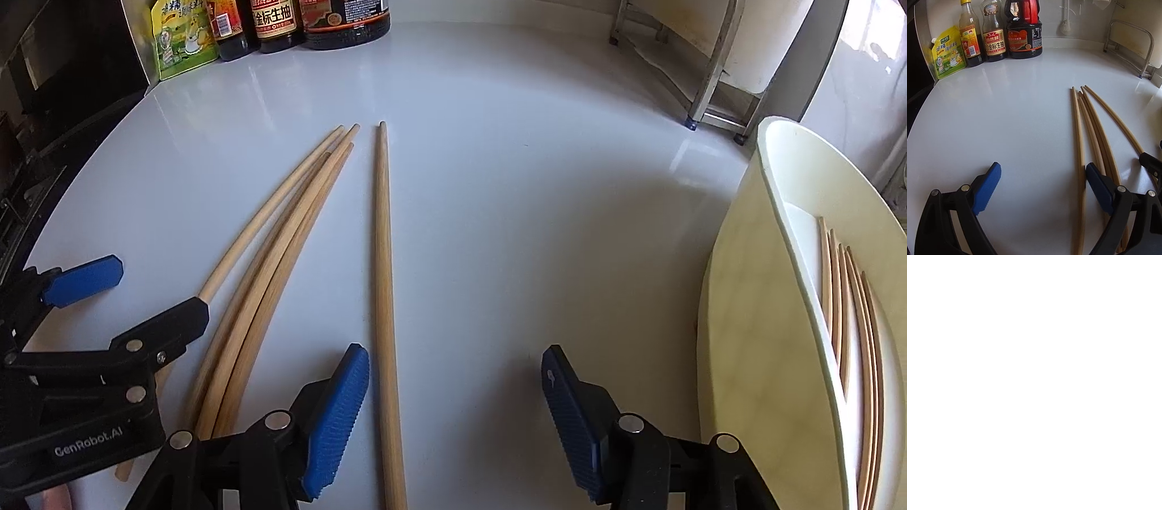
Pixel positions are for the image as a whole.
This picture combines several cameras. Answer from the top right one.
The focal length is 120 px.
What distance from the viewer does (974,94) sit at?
0.212 meters

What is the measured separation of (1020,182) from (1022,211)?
31 mm

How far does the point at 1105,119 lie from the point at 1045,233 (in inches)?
6.48

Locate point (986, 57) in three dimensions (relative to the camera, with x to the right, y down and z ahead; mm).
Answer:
(-160, -225, 321)

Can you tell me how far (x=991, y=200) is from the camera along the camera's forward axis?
0.101 metres

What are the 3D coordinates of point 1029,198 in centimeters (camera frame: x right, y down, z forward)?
(-0.6, 6.8, 10.2)

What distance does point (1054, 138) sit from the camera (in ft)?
0.463

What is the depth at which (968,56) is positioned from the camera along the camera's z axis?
0.278 metres

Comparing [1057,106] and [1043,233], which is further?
[1057,106]

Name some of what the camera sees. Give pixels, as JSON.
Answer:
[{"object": "yellow pouch", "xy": [946, 57]}]

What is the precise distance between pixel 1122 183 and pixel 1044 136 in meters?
0.111

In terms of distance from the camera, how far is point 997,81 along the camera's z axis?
23.2 centimetres

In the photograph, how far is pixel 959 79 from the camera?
27.1cm

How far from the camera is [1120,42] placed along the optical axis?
272 millimetres

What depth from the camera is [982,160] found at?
13.0cm

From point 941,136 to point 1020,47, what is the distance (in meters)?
0.280

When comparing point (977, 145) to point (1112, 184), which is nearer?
point (1112, 184)
